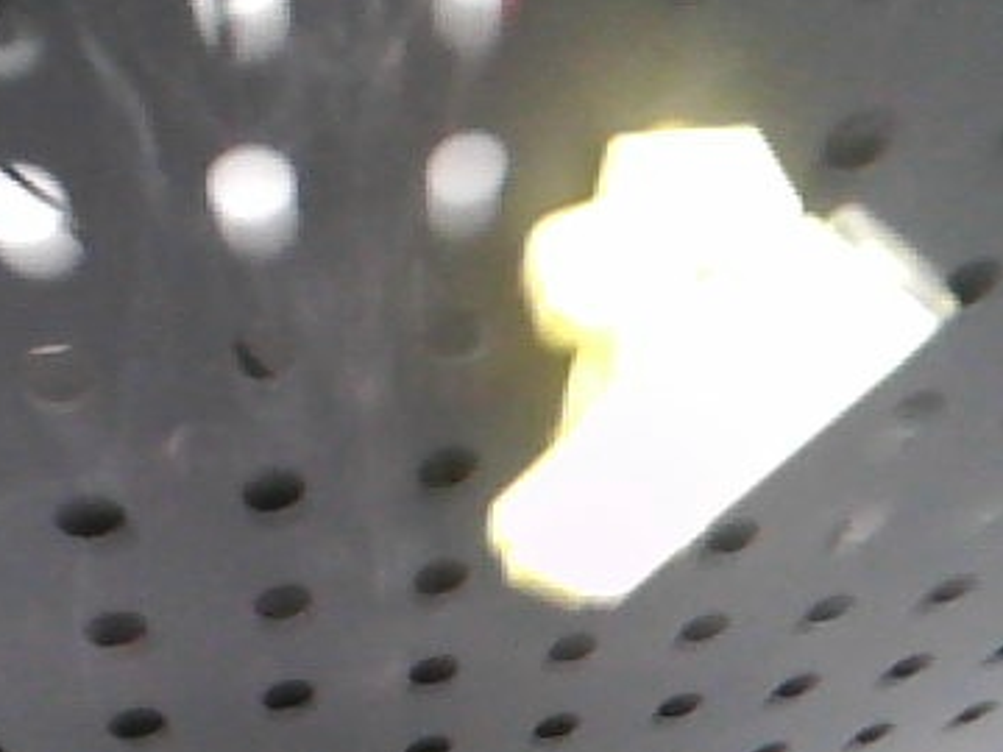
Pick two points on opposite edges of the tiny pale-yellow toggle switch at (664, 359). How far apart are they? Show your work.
Real size: about 3.4 cm
Endpoints: (545, 218), (765, 477)
Size in pixels = sqrt((765 - 545)^2 + (477 - 218)^2) = 340 px
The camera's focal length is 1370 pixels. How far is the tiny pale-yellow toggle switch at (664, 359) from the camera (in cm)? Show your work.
Distance from the camera = focal length * real size / size in pixels = 1370 * 3.4 / 340 = 13.7 cm
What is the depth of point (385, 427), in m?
0.142
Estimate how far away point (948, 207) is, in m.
0.141
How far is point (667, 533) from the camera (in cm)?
14.4
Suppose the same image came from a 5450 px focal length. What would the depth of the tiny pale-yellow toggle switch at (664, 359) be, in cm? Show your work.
Distance from the camera = focal length * real size / size in pixels = 5450 * 3.4 / 340 = 54.5 cm
